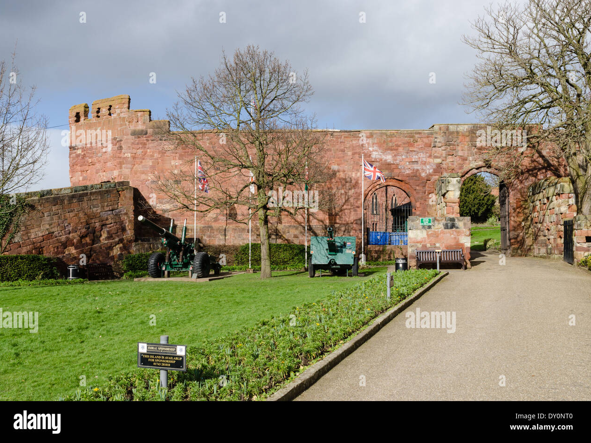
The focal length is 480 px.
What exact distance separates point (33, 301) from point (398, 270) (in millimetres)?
10917

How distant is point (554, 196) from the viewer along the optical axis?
20366 mm

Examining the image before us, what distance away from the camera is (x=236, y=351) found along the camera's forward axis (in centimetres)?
686

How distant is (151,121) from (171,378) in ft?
70.4

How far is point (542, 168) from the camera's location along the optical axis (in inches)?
950

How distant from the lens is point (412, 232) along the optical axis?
17849mm

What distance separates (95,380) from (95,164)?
72.9ft

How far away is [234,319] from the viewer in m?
9.53

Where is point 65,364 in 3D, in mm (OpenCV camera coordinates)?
(-3435, 2130, 7144)

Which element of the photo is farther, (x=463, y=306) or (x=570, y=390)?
(x=463, y=306)

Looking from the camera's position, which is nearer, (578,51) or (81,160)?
(578,51)

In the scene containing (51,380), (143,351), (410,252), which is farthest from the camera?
(410,252)

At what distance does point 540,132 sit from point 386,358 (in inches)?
649

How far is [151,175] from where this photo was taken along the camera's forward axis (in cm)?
2481

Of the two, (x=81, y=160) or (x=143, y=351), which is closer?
(x=143, y=351)

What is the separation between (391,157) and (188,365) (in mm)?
20187

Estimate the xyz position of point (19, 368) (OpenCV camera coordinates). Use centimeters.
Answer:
(-403, 215, 700)

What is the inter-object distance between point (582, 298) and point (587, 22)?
41.5 feet

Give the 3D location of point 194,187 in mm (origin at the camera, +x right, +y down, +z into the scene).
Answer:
(-4999, -1679, 23617)

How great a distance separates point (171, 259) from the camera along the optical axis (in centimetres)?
1746

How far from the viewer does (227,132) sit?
60.1 feet

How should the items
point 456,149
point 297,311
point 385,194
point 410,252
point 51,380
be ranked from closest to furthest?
point 51,380
point 297,311
point 410,252
point 456,149
point 385,194
